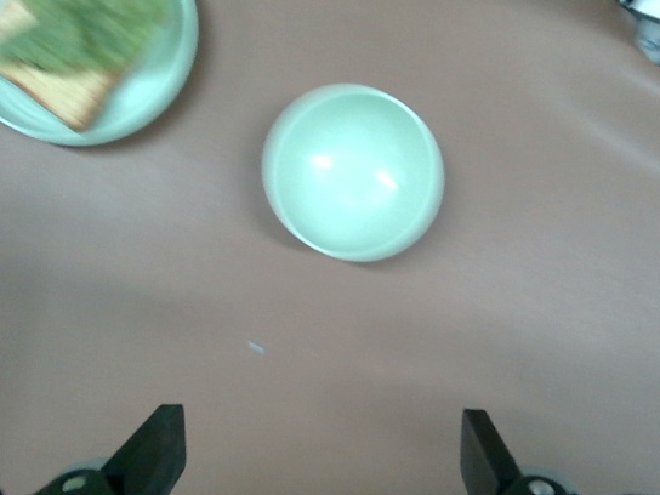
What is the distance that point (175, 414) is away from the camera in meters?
0.15

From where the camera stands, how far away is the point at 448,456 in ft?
1.38

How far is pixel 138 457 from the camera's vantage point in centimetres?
12.1

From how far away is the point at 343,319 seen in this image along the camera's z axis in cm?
42.2

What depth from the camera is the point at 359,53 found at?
1.401 feet

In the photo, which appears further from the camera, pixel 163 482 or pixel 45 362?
pixel 45 362

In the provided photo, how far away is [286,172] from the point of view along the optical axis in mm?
391

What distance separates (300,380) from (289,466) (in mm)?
78

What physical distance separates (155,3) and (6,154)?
0.18m

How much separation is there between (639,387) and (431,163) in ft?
0.97

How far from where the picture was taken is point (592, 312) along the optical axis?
42.6cm

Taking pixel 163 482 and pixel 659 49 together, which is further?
pixel 659 49

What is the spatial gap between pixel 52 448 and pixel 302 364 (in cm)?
22.7

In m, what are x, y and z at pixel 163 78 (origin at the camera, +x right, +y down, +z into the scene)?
(-0.144, -0.146, 0.415)

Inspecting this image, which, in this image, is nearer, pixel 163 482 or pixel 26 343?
pixel 163 482

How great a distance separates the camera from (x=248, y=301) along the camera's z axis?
42.1 cm

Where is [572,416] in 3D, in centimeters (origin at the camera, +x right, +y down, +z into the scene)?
(22.6, 15.8, 42.4)

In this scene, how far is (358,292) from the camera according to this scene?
1.387 ft

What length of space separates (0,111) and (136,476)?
40.0cm

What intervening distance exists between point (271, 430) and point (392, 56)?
0.35 meters

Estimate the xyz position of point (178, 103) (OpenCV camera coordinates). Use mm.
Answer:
(-133, -127, 423)
